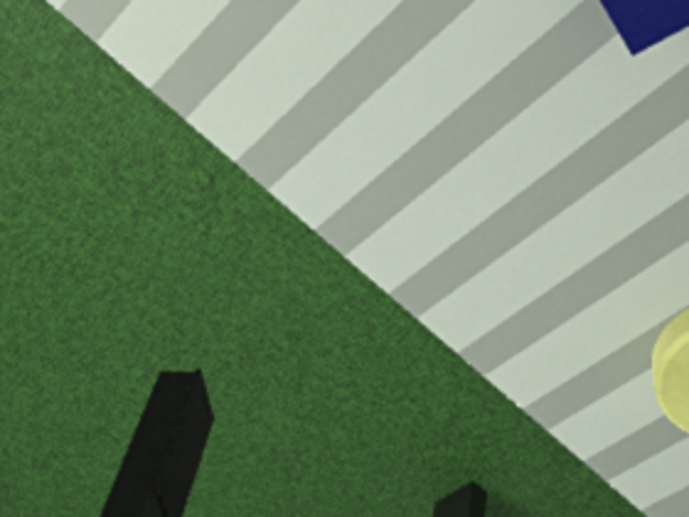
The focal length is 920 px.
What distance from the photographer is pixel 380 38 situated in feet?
1.37

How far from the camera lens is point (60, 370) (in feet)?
6.21

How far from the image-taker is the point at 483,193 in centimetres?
45.4

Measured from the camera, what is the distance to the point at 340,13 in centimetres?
41.6

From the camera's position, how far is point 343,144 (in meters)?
0.46

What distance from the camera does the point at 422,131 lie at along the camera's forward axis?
0.44m
